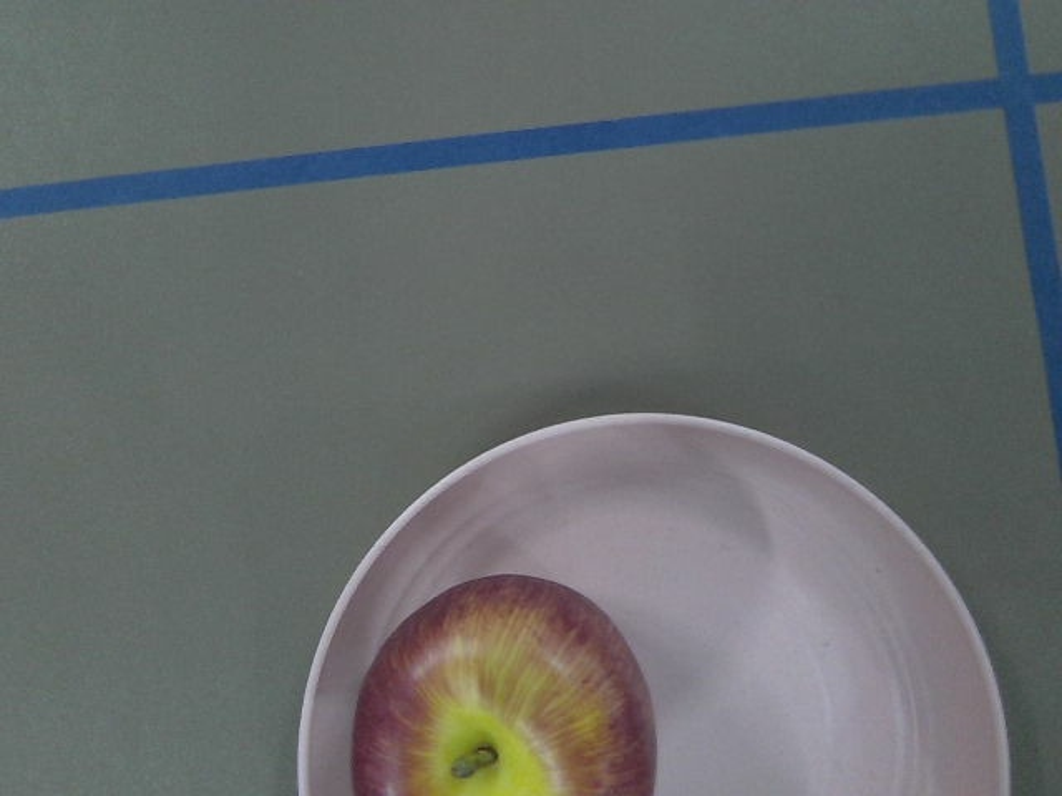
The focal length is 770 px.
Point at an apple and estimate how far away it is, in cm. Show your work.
Pixel: (506, 689)
Endpoints: (362, 684), (644, 684)
Apparent size = 644 - 362 = 282 px
Real size ≈ 6.9 cm
Depth = focal length × real size / apparent size = 770 × 6.9 / 282 = 18.8 cm
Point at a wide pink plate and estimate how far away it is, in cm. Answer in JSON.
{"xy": [808, 647], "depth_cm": 23.6}
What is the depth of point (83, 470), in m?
0.254
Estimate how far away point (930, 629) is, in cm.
22.3
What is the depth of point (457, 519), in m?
0.232
